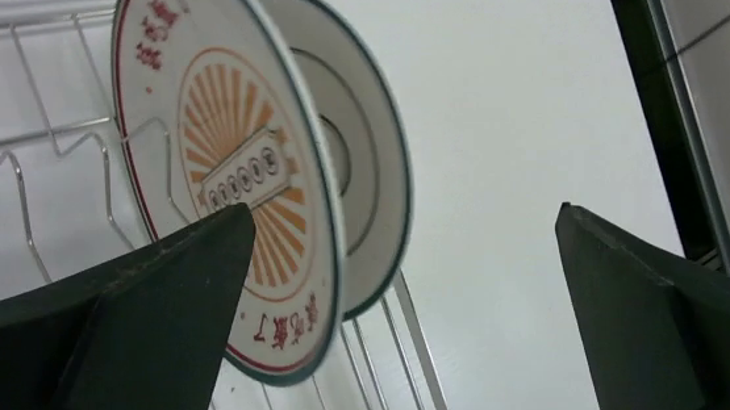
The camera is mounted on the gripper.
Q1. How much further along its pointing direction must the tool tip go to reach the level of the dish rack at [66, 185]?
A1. Looks like 9.5 centimetres.

